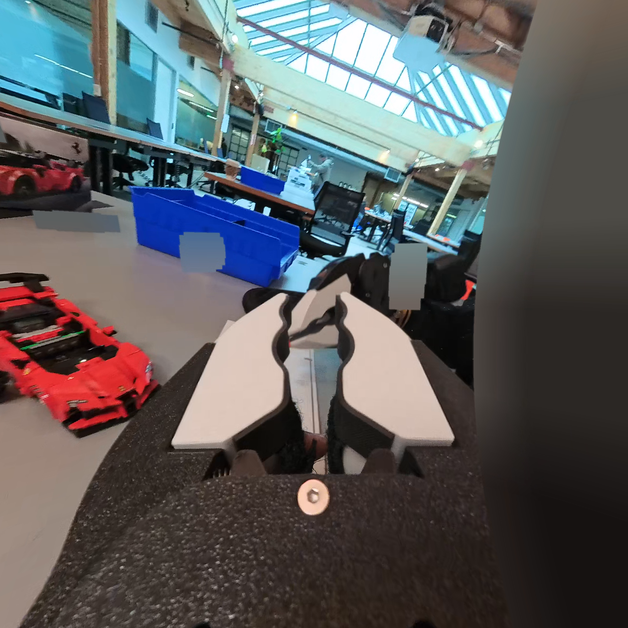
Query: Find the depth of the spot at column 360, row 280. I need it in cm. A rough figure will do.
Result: 28 centimeters or so.
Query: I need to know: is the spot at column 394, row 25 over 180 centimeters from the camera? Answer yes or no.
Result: Yes
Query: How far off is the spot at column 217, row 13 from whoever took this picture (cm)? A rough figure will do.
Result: Around 483 centimeters.
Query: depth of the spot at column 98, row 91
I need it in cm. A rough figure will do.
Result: Estimated at 345 centimeters.
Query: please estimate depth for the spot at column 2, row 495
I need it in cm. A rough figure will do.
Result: Estimated at 14 centimeters.
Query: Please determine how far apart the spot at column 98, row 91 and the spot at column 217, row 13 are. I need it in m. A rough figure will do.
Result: The distance is about 3.12 meters.
